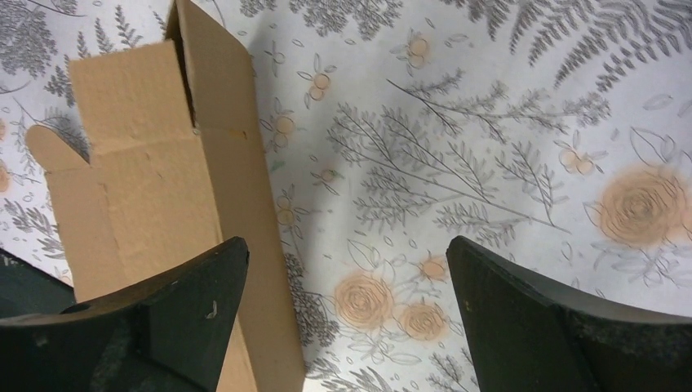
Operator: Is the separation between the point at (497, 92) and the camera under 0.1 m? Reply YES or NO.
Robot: NO
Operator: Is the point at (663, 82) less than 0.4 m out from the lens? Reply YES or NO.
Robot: YES
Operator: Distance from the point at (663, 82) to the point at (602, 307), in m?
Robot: 0.176
